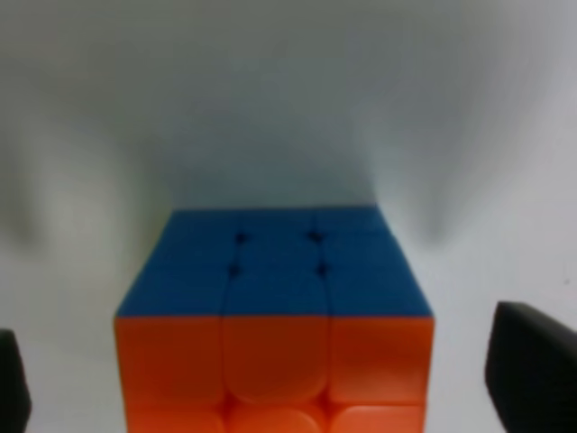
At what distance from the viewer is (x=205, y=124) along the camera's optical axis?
137 millimetres

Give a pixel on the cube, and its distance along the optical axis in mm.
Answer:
[276, 316], 102 mm

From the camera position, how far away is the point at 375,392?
0.11 meters

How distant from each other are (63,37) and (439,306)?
0.391 ft

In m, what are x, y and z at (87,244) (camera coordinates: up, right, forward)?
(-0.004, -0.055, 0.148)

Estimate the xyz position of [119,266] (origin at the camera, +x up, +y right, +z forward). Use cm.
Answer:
(-1.0, -4.7, 15.0)

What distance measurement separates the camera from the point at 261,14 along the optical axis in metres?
0.13

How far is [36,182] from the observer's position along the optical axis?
0.14 meters

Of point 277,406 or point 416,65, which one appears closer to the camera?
point 277,406

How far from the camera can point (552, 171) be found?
0.474ft

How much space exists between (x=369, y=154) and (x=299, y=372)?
6.1cm

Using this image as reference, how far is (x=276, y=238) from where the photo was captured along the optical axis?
0.431 ft

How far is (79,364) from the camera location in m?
0.16

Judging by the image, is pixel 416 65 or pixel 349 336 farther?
pixel 416 65

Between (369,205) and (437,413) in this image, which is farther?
(437,413)

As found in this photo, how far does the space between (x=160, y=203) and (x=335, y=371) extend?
0.219 feet

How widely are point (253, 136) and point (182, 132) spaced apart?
0.69 inches

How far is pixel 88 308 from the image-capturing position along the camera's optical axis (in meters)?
0.15
